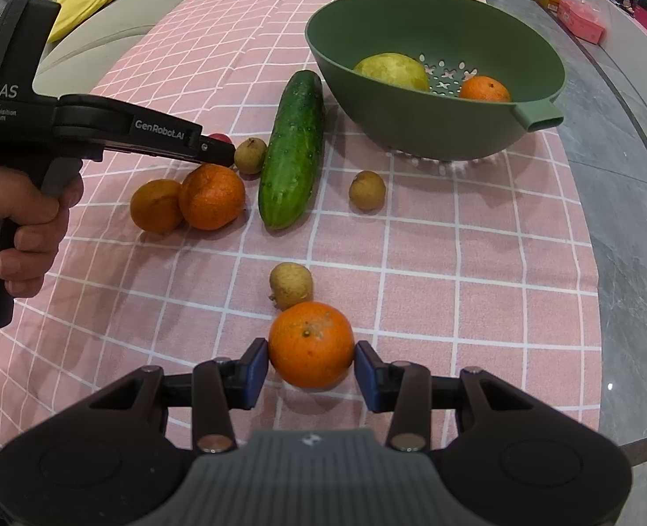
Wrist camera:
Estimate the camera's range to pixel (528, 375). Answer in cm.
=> 16.2 cm
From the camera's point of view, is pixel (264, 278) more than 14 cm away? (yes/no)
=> yes
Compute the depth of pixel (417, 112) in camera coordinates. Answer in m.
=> 0.168 m
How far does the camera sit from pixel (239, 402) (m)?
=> 0.097 m
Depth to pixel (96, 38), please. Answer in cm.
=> 54.9 cm
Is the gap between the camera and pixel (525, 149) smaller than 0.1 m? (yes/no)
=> no
